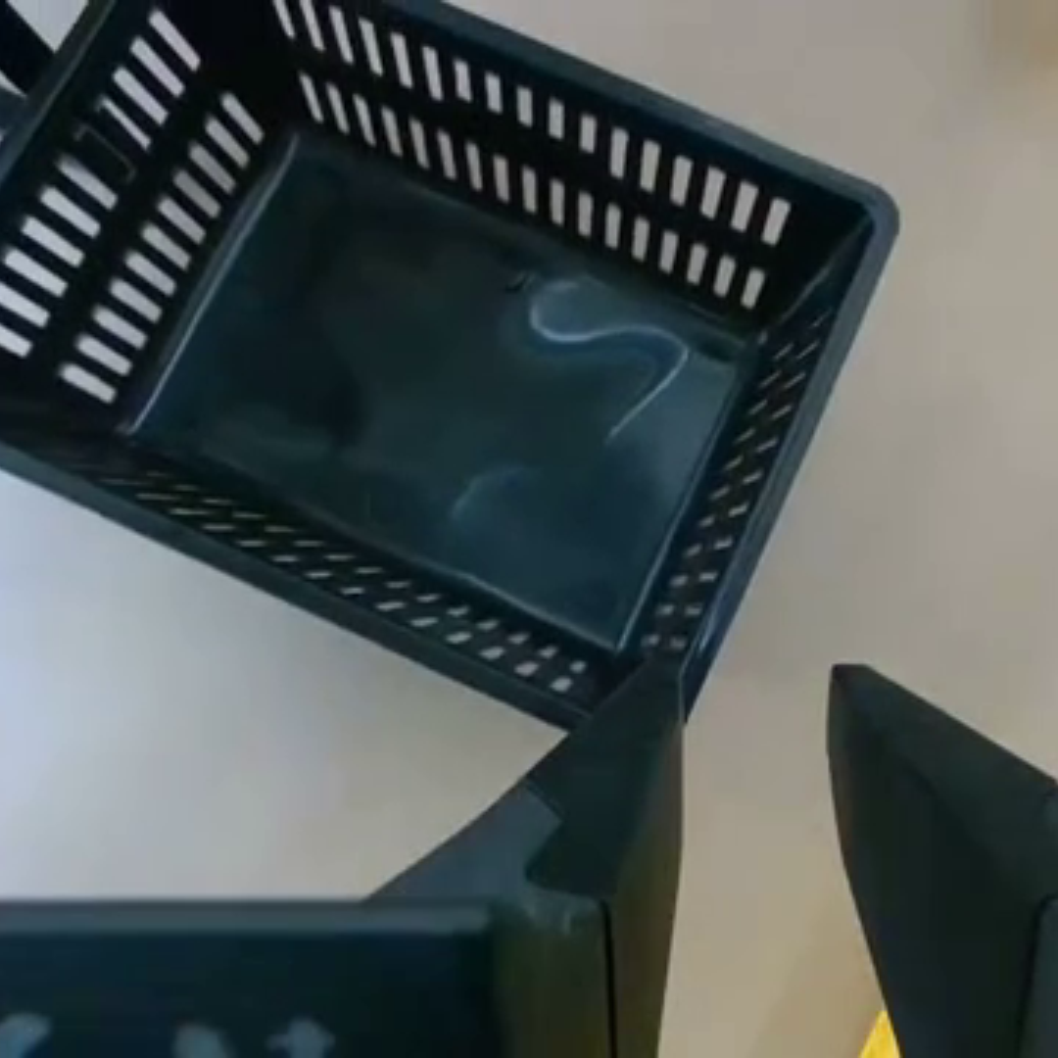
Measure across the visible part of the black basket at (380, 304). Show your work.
Physical size ~ 15.0 cm
Edges: (9, 135), (785, 488)
Size in the image = sqrt((785 - 9)**2 + (488 - 135)**2) = 853 px
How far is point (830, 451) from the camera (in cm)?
22.1
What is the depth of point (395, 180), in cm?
22.6
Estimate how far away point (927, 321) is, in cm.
22.7
